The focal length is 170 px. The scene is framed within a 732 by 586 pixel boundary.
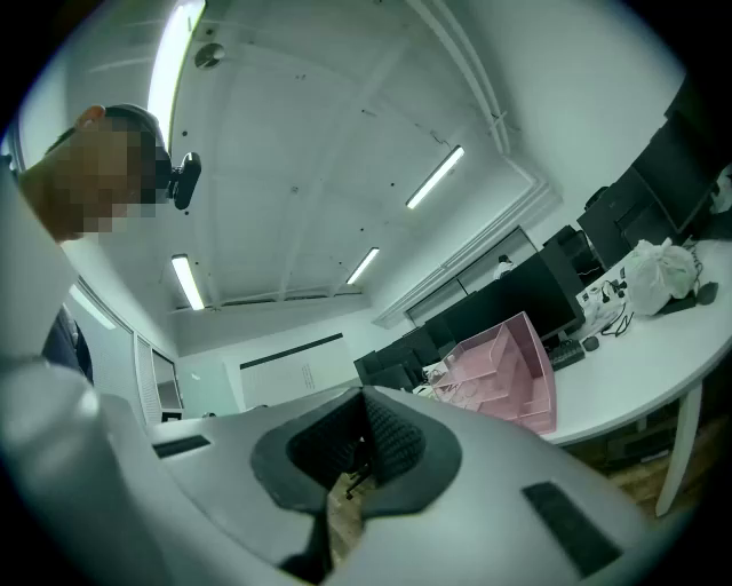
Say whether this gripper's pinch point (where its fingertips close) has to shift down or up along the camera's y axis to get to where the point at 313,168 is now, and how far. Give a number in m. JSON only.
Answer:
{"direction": "up", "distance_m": 1.621}

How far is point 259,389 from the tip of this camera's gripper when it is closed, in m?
0.204

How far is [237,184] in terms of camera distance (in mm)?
1516

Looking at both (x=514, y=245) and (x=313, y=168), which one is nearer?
(x=313, y=168)

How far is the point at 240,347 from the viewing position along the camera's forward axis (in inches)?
109.56

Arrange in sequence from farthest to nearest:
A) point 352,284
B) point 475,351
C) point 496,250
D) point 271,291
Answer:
point 352,284
point 271,291
point 496,250
point 475,351

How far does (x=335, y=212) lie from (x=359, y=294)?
2.832 metres

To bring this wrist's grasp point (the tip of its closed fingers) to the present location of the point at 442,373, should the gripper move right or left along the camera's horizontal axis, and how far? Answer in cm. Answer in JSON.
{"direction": "right", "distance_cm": 26.5}

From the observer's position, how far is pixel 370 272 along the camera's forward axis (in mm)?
4727

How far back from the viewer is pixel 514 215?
237.3 cm

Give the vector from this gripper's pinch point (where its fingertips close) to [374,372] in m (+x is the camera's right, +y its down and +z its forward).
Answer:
(0.083, 0.737, 1.549)

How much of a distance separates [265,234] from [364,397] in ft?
9.411

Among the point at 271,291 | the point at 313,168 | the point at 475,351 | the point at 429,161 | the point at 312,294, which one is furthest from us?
the point at 312,294

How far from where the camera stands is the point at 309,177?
1912mm

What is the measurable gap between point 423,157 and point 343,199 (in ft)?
4.860

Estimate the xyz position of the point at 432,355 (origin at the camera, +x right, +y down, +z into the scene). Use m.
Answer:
(0.550, 0.510, 1.349)

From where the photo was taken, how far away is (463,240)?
303.6cm

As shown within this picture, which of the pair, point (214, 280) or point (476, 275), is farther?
point (476, 275)

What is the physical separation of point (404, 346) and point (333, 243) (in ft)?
8.090

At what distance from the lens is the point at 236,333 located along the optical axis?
2882 millimetres

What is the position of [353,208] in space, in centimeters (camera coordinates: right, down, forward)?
(-21.9, -143.5, 272.6)

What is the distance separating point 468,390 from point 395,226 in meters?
3.510

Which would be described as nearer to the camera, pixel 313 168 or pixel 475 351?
pixel 475 351

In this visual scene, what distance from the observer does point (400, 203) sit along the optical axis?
299.5cm

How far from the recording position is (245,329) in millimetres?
3026

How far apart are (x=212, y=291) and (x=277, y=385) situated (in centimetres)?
354.6

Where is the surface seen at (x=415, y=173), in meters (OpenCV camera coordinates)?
(0.825, -2.050, 2.527)
